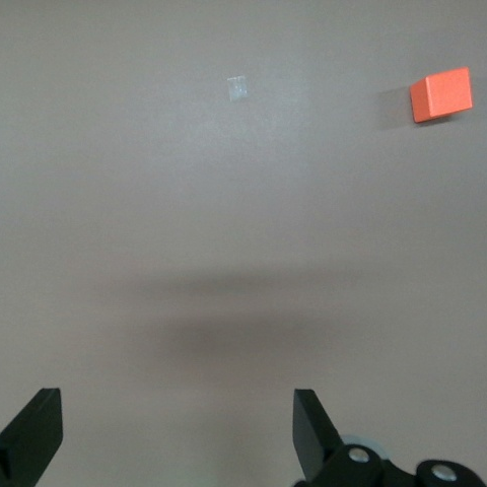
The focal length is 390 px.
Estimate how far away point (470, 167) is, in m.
0.528
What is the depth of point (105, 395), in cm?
63.0
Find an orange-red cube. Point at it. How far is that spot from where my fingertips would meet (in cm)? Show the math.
Where the fingertips would meet: at (179, 396), depth ≈ 16.4 cm
Orange-red cube: at (440, 95), depth ≈ 47.6 cm
Forward = object depth - fingertip depth = 47.6 - 16.4 = 31.2 cm
Right of the fingertips ≈ 29.9 cm
Down from the fingertips ≈ -24.8 cm
Straight-line distance = √(forward² + right² + down²) = √(31.2² + 29.9² + (-24.8)²) = 49.8 cm
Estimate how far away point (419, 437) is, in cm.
59.3
